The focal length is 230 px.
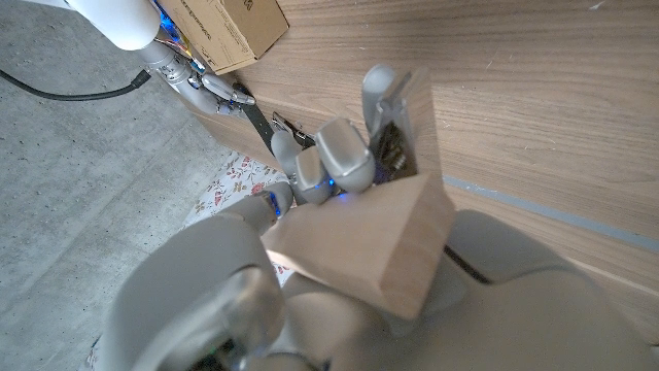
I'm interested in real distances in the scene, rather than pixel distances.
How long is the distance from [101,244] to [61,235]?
110 millimetres

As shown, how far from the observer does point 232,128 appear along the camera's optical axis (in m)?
0.786

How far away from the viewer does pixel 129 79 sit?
74.4cm

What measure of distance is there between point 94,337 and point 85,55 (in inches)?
37.05

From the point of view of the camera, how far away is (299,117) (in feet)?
1.571

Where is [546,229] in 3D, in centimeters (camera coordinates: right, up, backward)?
(31.8, -5.0, -32.8)

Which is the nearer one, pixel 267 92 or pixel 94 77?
pixel 267 92

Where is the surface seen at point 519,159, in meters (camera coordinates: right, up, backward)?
(0.228, 0.034, -0.268)

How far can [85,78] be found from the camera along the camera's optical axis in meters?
0.668

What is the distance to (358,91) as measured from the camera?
327mm

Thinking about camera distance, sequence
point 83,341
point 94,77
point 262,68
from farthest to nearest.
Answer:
point 83,341
point 94,77
point 262,68

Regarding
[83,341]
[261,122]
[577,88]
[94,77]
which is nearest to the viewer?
[577,88]

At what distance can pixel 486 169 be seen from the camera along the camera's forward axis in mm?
306

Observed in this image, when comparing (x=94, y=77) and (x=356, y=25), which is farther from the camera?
(x=94, y=77)

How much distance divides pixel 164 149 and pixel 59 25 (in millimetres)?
389

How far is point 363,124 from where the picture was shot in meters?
0.374

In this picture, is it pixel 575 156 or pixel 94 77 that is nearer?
pixel 575 156

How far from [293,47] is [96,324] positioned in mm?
1205

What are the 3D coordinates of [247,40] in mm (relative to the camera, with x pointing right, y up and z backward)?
(-94, 169, -280)

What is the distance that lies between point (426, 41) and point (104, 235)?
1104mm

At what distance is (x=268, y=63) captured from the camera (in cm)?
39.7

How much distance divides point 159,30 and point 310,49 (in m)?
0.222

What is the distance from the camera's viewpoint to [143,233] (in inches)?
36.26
